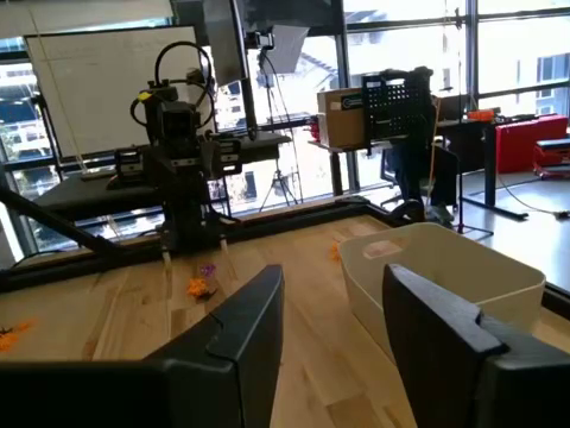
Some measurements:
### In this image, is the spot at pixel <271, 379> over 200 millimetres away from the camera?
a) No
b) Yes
a)

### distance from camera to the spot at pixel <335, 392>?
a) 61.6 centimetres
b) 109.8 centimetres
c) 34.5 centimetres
c)

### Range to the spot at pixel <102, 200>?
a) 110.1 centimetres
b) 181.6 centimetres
a)

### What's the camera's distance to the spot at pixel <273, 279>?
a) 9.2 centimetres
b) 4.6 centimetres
a)

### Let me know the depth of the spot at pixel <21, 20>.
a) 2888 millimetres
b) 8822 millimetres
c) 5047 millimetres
a)

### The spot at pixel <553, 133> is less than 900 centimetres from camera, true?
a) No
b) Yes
b)

